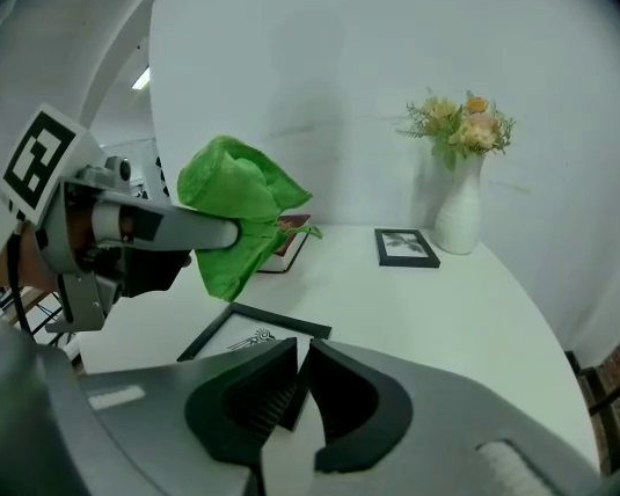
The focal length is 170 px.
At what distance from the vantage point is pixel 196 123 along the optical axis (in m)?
0.504

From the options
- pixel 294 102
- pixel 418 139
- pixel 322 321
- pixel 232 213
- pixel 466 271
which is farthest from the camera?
pixel 294 102

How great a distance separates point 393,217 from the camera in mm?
460

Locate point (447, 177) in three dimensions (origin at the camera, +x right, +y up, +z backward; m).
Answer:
(0.351, 0.181, -0.368)

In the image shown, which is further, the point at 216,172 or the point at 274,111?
the point at 274,111

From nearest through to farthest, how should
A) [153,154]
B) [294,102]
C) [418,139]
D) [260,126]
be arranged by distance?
1. [418,139]
2. [294,102]
3. [260,126]
4. [153,154]

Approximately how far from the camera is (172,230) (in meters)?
0.095

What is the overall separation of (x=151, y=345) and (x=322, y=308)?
25.9cm

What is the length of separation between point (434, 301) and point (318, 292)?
17.3cm

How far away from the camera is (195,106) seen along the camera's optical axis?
471mm

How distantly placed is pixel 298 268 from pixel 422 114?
366mm

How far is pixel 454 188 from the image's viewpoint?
281 mm

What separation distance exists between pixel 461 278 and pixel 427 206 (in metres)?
0.241

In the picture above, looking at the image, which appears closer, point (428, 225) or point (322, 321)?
point (322, 321)

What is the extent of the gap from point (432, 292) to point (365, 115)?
424 millimetres

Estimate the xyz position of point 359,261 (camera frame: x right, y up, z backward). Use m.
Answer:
(0.096, -0.025, -0.332)

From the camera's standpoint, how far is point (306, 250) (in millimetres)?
390

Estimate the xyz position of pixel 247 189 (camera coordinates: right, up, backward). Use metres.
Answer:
(-0.040, 0.038, -0.106)

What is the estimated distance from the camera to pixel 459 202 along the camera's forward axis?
274 millimetres

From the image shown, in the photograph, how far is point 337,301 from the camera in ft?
0.800

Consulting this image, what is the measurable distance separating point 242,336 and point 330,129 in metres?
0.495

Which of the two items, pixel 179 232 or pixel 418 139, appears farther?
pixel 418 139

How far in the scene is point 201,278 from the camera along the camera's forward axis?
33.1cm
